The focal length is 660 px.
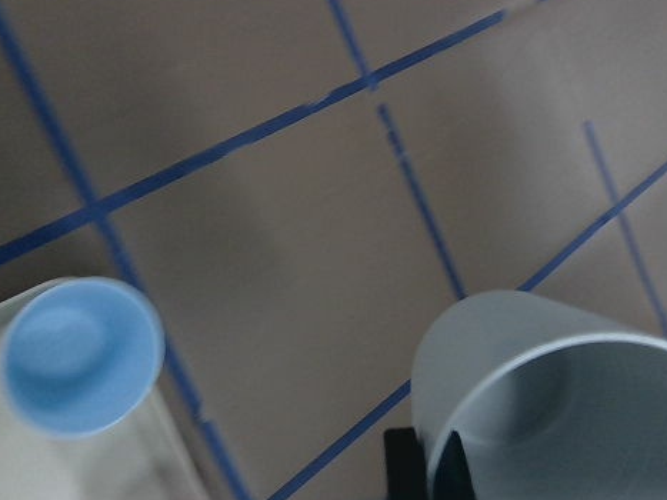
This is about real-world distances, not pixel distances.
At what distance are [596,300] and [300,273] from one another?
34.8cm

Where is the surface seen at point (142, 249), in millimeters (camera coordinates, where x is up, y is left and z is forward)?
(1, 127, 450)

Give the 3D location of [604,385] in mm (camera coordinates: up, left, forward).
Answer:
(-39, -79, 190)

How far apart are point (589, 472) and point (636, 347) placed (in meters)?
0.040

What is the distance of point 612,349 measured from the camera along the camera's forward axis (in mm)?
186

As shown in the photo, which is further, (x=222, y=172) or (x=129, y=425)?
(x=222, y=172)

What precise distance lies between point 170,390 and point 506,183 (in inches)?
14.21

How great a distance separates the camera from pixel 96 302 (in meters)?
0.374

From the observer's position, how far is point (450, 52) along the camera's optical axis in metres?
0.603

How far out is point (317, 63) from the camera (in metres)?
0.530

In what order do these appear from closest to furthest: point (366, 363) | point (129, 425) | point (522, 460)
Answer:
point (522, 460) < point (129, 425) < point (366, 363)

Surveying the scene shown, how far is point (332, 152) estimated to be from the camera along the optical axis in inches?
20.89

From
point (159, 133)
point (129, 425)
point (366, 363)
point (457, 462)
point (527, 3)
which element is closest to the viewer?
point (457, 462)

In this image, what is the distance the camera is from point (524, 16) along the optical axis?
0.658m

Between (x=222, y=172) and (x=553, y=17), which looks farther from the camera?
(x=553, y=17)

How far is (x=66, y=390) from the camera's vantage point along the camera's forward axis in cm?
40.3

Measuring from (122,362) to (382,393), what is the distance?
0.225 meters

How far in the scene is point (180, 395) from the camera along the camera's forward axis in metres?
0.455

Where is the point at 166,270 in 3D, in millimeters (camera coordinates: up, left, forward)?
(-14, 113, 456)

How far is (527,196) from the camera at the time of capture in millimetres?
640

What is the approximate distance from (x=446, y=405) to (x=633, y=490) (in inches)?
2.62

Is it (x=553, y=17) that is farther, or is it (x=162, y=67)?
(x=553, y=17)

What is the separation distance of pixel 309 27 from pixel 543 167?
28.0 cm
